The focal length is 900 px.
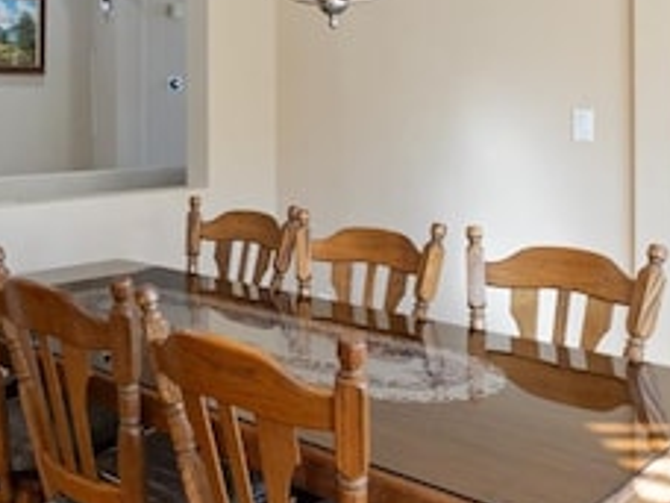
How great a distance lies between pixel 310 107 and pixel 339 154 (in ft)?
0.92

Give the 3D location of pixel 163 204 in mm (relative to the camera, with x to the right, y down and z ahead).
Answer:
(-769, -214, 3909)

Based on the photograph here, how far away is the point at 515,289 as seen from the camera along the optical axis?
2.35 metres

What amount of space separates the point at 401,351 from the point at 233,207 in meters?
2.20

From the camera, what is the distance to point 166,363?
149cm

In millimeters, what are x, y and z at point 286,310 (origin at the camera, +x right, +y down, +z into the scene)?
(-144, 148, 2497)

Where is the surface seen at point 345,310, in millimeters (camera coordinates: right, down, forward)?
(14, 146, 2511)

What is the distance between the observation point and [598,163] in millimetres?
3427

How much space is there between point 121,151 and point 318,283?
9.25ft

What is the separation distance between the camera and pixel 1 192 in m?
3.43

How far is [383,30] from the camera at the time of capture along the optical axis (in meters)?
3.90

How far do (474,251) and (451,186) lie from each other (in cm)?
155

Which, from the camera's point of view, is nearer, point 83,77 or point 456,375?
point 456,375

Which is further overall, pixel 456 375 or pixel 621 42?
pixel 621 42

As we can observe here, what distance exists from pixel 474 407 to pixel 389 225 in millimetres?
2285

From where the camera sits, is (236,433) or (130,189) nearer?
(236,433)

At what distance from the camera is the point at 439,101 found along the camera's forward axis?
3787mm

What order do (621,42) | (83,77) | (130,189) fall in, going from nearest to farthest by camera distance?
(621,42)
(130,189)
(83,77)

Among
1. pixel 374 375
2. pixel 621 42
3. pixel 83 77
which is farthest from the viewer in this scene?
pixel 83 77

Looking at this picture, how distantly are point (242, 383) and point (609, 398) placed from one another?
825 millimetres

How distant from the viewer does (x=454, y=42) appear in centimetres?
370

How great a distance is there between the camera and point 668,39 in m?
3.17

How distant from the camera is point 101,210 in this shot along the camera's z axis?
11.9ft
